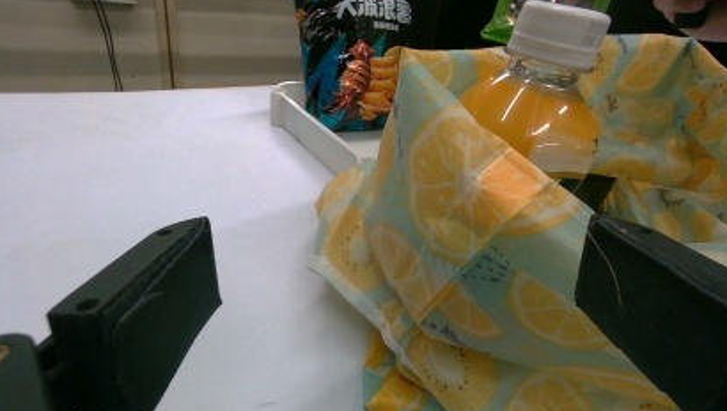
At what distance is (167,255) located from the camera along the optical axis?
0.072 meters

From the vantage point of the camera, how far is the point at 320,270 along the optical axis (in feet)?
0.631

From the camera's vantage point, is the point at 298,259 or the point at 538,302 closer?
the point at 538,302

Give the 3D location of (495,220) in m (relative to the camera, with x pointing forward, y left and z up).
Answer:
(0.119, -0.041, -0.005)

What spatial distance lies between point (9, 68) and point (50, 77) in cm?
9.4

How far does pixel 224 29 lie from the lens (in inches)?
47.09

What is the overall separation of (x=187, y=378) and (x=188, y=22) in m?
1.238

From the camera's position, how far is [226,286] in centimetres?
21.9

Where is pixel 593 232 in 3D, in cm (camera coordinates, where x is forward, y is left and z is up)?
(8.4, -5.0, -0.6)

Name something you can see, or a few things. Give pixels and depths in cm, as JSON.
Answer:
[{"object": "bottle", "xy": [539, 107], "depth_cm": 14.1}]

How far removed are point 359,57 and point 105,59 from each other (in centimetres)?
108.5

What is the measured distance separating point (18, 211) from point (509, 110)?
11.57 inches

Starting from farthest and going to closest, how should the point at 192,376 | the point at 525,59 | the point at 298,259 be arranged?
the point at 298,259
the point at 192,376
the point at 525,59

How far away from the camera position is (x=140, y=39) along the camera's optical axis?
1105 millimetres

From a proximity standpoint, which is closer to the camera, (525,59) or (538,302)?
(538,302)

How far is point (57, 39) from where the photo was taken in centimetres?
106.0

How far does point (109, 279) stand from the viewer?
63 mm

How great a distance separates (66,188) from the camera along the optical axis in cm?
26.7
